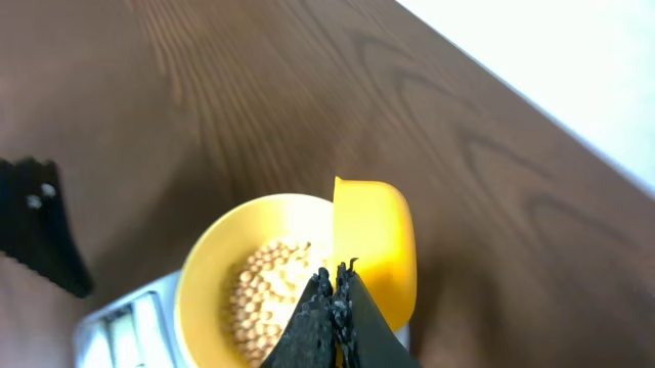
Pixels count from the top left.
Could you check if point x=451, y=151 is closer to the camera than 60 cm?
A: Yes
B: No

A

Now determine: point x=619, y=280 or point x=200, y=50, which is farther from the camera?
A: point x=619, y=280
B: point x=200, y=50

B

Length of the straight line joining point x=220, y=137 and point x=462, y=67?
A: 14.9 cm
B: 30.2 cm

B

